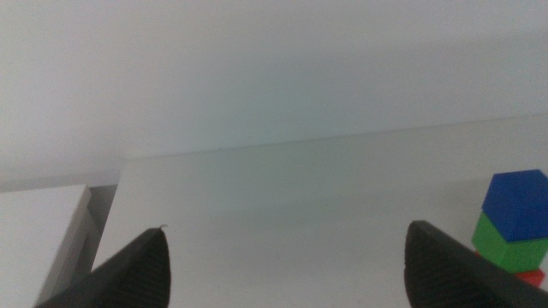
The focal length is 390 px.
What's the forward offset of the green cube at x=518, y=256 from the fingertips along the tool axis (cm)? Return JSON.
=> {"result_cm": 23.5}
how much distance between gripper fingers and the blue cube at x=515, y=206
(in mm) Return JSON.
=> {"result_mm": 337}
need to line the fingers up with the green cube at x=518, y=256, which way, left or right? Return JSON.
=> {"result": "right"}
